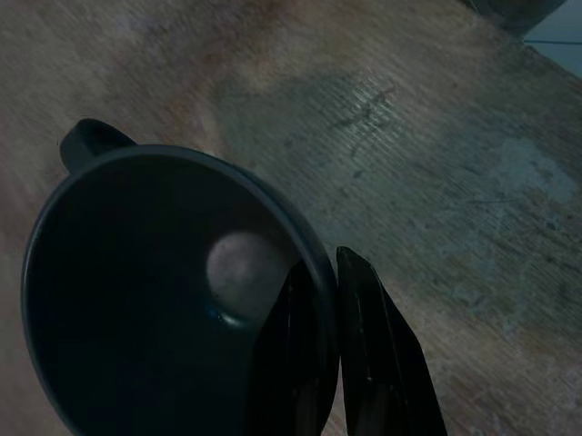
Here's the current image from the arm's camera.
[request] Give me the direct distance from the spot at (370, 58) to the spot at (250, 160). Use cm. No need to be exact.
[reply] 9
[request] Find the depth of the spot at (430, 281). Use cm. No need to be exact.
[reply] 18
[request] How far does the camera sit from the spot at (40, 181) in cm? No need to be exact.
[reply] 24
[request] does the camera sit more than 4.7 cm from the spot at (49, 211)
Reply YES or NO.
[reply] YES
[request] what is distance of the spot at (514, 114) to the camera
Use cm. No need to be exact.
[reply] 18
